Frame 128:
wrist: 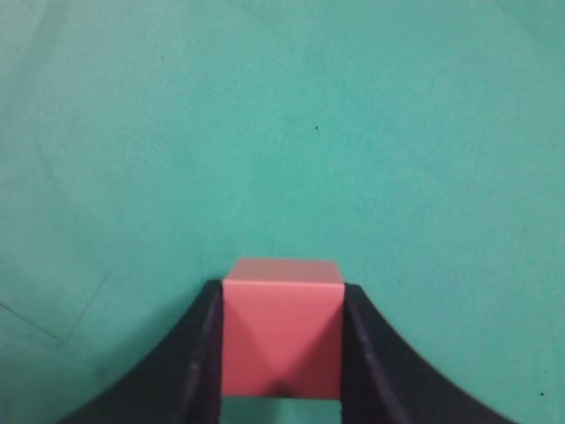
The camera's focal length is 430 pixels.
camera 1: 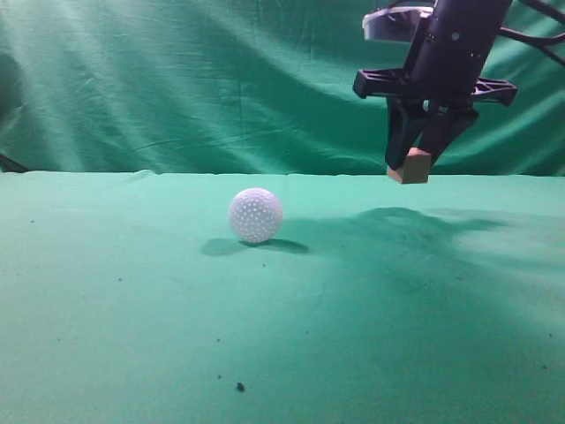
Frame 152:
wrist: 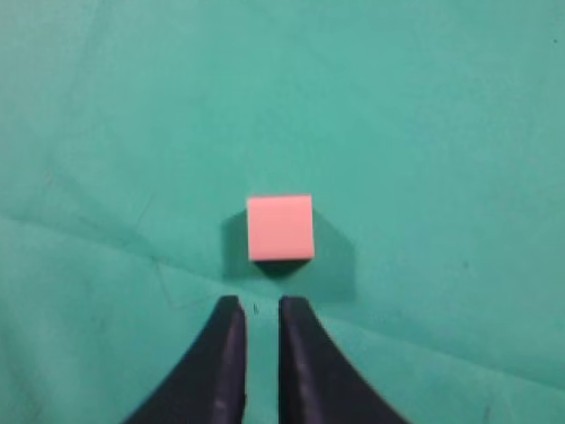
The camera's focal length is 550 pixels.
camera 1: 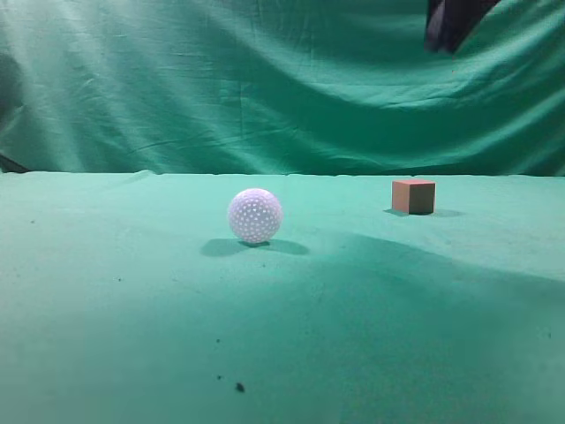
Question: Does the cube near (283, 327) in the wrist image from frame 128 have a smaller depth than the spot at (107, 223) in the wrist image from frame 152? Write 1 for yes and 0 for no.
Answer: 1

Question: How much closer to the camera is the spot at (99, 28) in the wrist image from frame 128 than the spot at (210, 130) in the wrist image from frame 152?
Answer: 10.8 centimeters.

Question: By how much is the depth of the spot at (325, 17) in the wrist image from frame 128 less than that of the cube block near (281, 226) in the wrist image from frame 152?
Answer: 7.2 centimeters.

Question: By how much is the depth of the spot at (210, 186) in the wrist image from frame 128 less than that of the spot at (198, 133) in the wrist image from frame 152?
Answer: 12.1 centimeters.

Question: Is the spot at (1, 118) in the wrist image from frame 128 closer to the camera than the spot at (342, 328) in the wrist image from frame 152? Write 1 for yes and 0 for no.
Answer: 1

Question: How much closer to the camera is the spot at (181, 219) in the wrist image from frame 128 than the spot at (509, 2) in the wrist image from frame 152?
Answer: 12.5 centimeters.

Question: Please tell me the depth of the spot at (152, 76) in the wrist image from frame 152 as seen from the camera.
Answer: 30.4 centimeters.

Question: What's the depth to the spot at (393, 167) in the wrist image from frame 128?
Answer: 17.7 centimeters.

